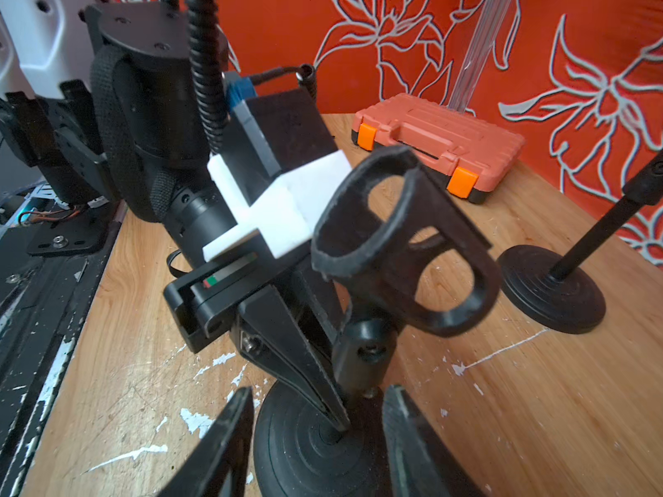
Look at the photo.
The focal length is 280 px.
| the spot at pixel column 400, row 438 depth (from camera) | 77 millimetres |
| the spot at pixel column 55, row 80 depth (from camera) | 166 millimetres |
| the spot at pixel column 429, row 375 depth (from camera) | 266 millimetres |
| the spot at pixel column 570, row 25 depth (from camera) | 507 millimetres |
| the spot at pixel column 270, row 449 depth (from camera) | 202 millimetres |
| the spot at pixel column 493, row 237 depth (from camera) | 413 millimetres |
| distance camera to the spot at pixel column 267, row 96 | 88 millimetres |
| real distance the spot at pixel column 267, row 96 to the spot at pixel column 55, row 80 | 180 millimetres |
